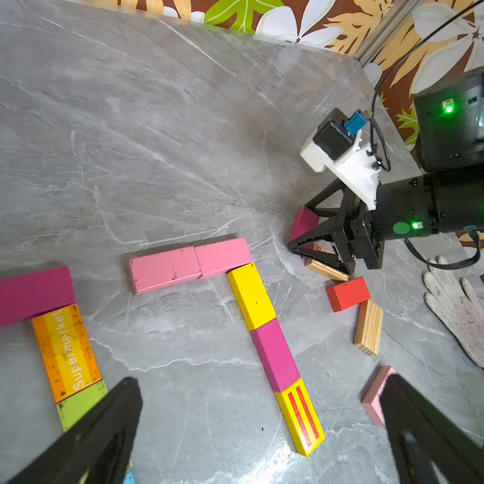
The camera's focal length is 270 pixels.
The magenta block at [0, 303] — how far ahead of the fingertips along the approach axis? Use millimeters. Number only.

86

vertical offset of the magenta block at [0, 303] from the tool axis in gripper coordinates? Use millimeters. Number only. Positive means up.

-34

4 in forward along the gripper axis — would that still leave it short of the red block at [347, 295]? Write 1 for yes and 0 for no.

1

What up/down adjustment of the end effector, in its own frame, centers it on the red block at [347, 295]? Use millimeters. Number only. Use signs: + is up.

-131

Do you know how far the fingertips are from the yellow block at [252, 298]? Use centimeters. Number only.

18.8

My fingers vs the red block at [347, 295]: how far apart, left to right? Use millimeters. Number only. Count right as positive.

112

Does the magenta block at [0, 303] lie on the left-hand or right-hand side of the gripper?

left

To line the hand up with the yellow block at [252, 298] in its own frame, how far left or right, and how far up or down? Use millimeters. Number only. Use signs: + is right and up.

-8, -91

